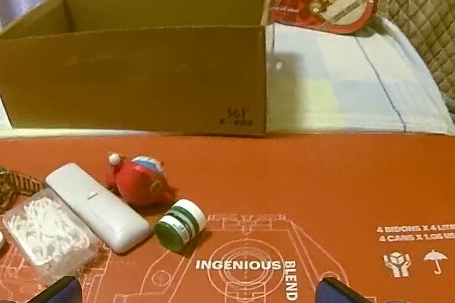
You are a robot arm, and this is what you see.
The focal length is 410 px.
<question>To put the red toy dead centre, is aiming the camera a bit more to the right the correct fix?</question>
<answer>No.</answer>
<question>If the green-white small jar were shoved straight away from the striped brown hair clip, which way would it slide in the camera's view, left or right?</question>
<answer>Right.</answer>
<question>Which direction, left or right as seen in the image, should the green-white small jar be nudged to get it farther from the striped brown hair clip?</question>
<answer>Right.</answer>
